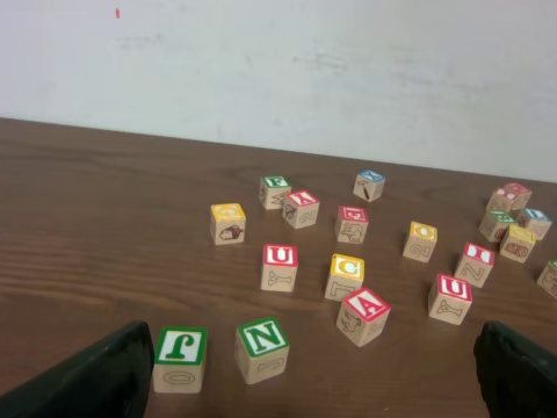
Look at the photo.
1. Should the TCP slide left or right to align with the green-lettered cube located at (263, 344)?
Left.
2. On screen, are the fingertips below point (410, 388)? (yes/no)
No.
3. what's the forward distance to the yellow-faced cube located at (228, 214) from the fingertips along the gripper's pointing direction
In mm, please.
Approx. 270mm.
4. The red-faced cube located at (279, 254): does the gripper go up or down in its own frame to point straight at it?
Down.
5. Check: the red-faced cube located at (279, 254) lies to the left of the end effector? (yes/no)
Yes.
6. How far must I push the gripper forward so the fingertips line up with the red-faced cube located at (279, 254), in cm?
Approx. 21.8cm.
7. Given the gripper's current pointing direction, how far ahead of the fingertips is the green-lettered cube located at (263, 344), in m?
Approx. 0.120m.
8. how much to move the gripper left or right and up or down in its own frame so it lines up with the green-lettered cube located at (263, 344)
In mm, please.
Left 32mm, then down 124mm.
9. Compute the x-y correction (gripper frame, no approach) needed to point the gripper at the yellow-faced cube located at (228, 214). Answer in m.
Left 0.085m, then down 0.101m.
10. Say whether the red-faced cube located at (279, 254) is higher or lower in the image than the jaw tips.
Higher.
